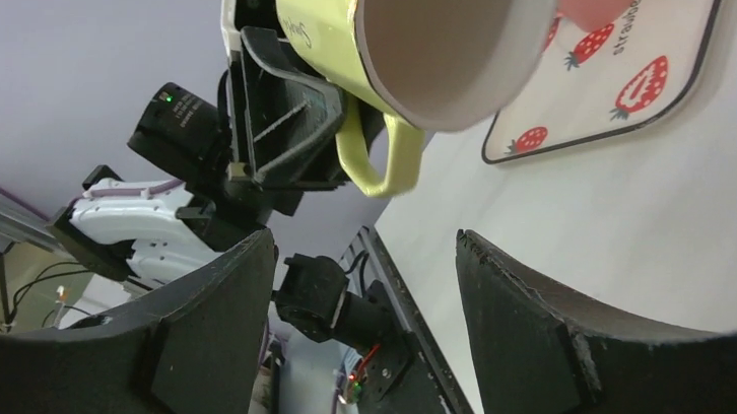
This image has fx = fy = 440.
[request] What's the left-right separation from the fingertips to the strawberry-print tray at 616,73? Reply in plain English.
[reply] Approximately 250 mm right.
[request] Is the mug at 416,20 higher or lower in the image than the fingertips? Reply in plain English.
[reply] The mug at 416,20 is higher in the image.
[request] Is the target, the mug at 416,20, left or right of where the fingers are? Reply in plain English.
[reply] Right, judging by the image.
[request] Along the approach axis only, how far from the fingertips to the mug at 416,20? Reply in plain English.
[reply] Roughly 74 mm ahead of the tips.
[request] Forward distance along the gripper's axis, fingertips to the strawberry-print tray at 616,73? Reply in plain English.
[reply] About 284 mm, forward only.
